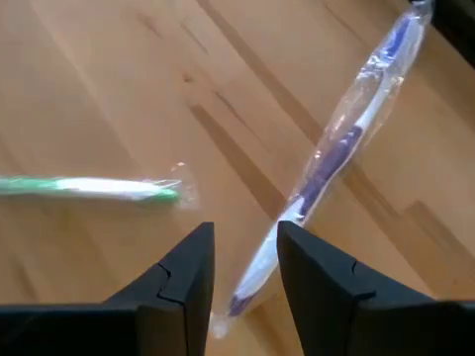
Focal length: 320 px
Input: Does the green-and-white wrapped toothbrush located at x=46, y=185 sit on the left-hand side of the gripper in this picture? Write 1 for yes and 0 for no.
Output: 1
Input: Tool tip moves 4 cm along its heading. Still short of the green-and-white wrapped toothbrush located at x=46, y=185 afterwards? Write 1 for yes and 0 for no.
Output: 1
